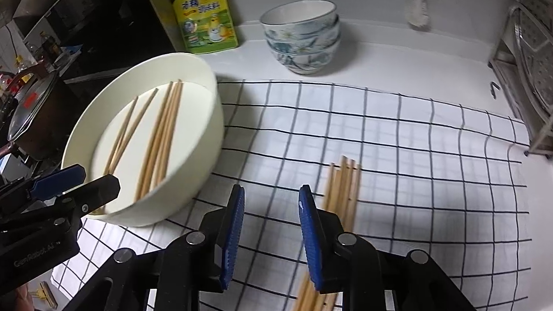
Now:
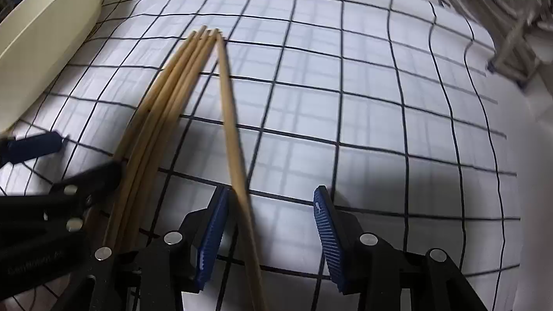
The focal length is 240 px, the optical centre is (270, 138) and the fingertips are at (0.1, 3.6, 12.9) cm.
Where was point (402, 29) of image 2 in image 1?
[469, 143]
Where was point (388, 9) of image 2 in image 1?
[460, 128]
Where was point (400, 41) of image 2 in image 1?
[467, 153]
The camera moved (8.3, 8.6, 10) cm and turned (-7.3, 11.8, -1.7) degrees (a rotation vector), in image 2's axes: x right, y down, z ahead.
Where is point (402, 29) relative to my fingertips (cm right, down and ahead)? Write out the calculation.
Match in image 1: (469, 143)
Lens distortion: too large to triangulate
Estimated depth ≈ 19.3 cm
Right of the camera ≈ 13.0 cm
Down from the camera ≈ -10.8 cm
From the fingertips = (right, down, depth) - fingertips = (13.0, -10.8, 19.3) - (0.1, 3.6, 12.9) = (12.9, -14.4, 6.4) cm
Would closing now pinch that exact spot? no
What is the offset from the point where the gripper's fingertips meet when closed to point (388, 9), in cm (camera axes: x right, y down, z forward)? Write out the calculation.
Match in image 1: (460, 128)
Lens distortion: too large to triangulate
Estimated depth ≈ 18.8 cm
Right of the camera ≈ 11.4 cm
Down from the camera ≈ -12.6 cm
From the fingertips = (right, down, depth) - fingertips = (11.4, -12.6, 18.8) - (0.1, 3.6, 12.9) = (11.3, -16.2, 5.9) cm
Would closing now pinch that exact spot? no
